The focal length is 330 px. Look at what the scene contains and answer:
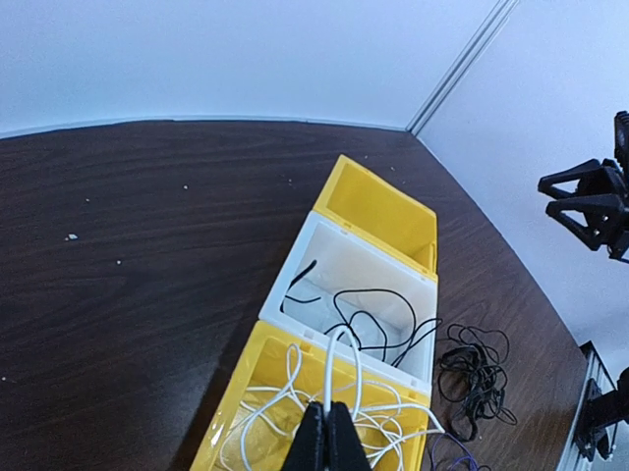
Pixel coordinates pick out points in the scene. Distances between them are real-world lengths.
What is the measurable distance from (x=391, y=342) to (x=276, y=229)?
0.178 metres

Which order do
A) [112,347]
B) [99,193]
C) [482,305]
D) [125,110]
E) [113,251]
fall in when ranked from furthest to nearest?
[482,305]
[125,110]
[99,193]
[113,251]
[112,347]

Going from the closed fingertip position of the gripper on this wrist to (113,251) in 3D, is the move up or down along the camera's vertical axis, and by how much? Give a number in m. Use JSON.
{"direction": "up", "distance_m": 0.048}

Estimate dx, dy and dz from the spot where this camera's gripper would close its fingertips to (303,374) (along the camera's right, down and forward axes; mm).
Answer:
(-15, 37, 126)

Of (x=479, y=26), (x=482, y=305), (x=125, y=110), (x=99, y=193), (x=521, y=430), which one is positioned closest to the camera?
(x=99, y=193)

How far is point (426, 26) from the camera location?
540 millimetres

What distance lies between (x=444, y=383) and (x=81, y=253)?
0.398 m

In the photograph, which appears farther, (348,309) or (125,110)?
(125,110)

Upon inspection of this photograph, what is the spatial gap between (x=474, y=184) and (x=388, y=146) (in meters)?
0.263

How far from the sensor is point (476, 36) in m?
0.622

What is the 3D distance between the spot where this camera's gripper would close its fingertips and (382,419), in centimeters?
17.1

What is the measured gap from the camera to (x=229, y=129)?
0.450 metres

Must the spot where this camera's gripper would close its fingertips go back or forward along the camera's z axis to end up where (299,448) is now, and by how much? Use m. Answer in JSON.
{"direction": "back", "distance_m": 0.026}

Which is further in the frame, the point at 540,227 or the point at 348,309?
the point at 540,227

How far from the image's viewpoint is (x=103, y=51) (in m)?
0.292

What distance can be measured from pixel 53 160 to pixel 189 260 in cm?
20.8

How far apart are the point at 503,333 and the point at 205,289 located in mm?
429

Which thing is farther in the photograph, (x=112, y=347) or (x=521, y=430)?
(x=521, y=430)

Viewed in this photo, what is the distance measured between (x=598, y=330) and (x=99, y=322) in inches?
35.13

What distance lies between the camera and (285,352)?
20.6 centimetres

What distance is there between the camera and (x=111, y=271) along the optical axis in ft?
0.813

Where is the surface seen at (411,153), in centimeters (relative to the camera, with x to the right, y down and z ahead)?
(19.4, -20.3, 69.2)

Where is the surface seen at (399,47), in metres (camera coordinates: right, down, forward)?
(0.151, -0.392, 0.562)

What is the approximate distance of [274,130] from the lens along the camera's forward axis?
1.632ft

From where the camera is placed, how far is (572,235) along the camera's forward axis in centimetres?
58.9

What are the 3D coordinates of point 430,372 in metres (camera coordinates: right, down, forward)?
(0.101, 0.118, 0.282)

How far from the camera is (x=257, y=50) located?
424 millimetres
